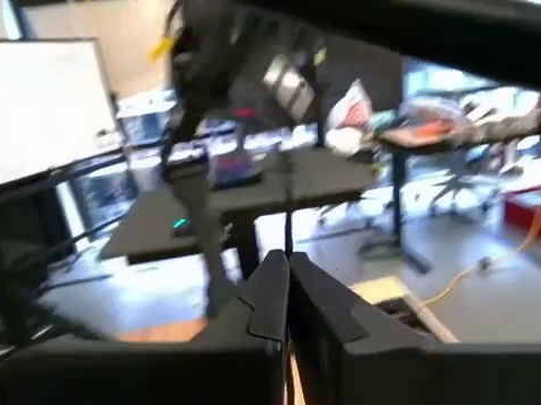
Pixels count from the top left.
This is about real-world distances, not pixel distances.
Measure the straight-line distance from the point at (72, 185) to the point at (254, 66). Round it.
roughly 10 feet
Measure the straight-line distance from the point at (96, 174) to the point at (189, 289). Round it.
roughly 5 feet
Measure the straight-line distance from the point at (269, 296) to the point at (23, 246). Round it.
roughly 7 feet
Which sits closer to the camera, the point at (96, 174) or the point at (276, 159), in this frame?
the point at (276, 159)
depth of the point at (23, 246)
Round it.
roughly 6 feet
Tell me how far into the scene the point at (72, 185) sits, measured from the camera. Round it.
roughly 10 feet
